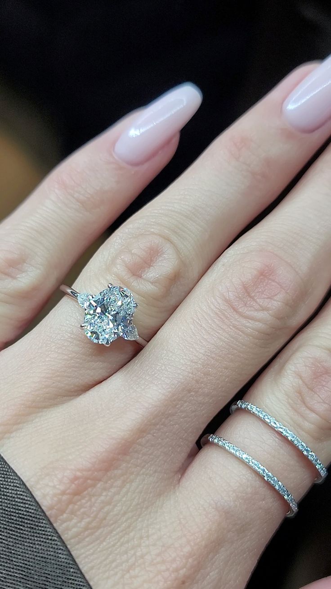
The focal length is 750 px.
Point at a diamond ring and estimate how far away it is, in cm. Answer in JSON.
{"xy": [107, 314], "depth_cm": 12.8}
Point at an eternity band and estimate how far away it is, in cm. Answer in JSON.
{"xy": [255, 468], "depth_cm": 12.5}
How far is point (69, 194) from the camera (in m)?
0.149
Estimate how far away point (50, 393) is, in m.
0.131
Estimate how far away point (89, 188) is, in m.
0.149
